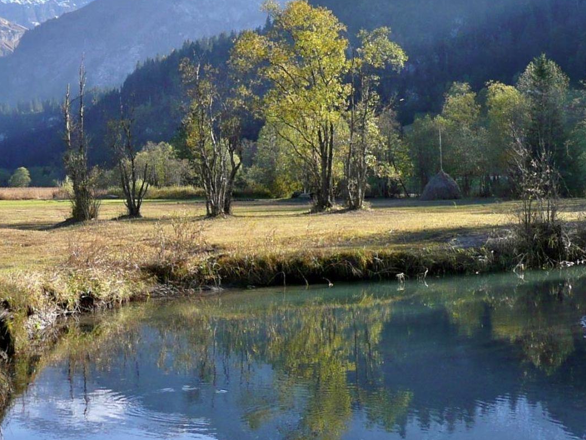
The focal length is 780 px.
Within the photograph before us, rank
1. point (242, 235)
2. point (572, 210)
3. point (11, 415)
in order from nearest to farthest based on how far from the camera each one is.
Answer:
point (11, 415) < point (242, 235) < point (572, 210)

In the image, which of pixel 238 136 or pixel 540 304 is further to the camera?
pixel 238 136

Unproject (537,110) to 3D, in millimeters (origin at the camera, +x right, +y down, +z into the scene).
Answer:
(21327, -9639, 68811)

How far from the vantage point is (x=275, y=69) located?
47.5 meters

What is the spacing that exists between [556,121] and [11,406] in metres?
61.8

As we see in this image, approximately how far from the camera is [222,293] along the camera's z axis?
2720cm

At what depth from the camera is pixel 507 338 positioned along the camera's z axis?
797 inches

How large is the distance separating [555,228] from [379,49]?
19.8 metres

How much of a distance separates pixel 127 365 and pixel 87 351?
72.7 inches

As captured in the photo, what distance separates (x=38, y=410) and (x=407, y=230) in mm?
23156

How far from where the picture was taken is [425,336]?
68.4 ft

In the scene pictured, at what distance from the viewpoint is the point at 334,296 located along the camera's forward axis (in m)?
26.6

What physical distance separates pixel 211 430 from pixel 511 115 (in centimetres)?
6308

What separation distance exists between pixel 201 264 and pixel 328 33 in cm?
2378

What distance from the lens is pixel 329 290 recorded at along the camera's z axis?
90.6 ft

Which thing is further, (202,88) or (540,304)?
(202,88)

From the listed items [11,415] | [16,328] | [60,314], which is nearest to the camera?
[11,415]

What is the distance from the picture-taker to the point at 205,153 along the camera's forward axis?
151ft

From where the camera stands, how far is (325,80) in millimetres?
47345

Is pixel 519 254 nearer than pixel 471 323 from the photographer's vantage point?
No

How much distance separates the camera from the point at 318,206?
165 feet

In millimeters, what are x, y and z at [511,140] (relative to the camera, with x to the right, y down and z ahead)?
(18912, -6942, 68526)

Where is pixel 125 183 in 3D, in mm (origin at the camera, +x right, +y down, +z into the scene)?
(-10013, -2206, 45744)
